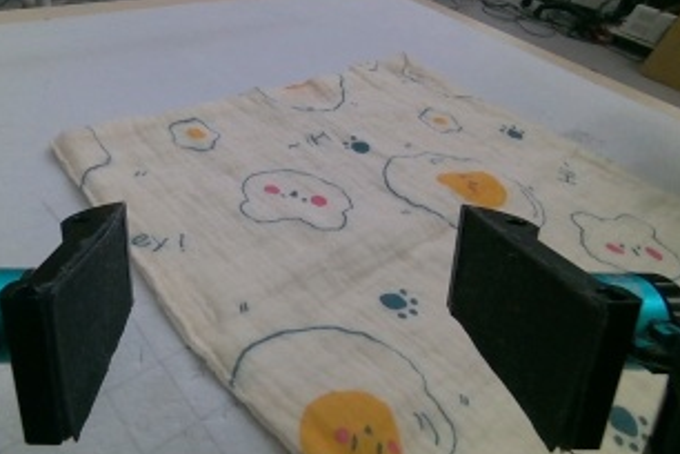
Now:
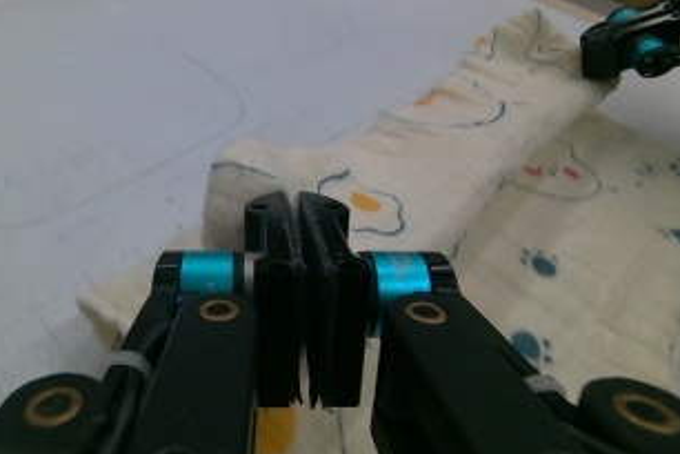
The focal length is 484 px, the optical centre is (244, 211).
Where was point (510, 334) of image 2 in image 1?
hidden
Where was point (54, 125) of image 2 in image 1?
[139, 154]
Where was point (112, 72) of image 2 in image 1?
[189, 113]
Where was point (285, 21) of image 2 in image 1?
[343, 79]
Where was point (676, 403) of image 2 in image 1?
on the gripper
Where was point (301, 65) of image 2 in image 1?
[358, 119]
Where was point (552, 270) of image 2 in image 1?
hidden
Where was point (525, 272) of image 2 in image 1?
hidden
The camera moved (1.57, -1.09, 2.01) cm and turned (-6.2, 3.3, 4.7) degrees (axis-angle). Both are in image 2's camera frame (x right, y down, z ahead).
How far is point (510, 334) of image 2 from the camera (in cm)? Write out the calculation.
Same point in image 1: hidden, so can't triangulate
Depth ≈ 17.3 cm
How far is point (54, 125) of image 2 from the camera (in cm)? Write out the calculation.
Same point in image 1: (139, 154)
Lens distortion: small
With the camera's turn undone = (139, 154) rotated by (6.2, -3.3, -4.7) degrees = (101, 109)
Disparity in x = 101 − 54 = 47 px
Pixels from centre = 101 − 244 = -143 px
Depth = (focal length × move right − pixels from centre × move ahead) ÷ disparity = (484 × 1.57 − (-143) × 2.01) ÷ 47 = (759.88 − (-287.43)) ÷ 47 = 1047.31 ÷ 47 = 22.3 cm
